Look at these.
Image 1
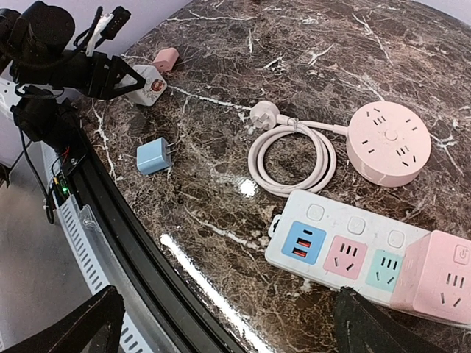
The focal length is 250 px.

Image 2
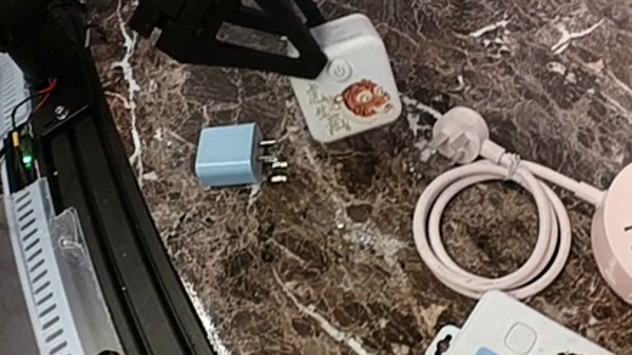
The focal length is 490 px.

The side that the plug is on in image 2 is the right.
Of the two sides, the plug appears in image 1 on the left.
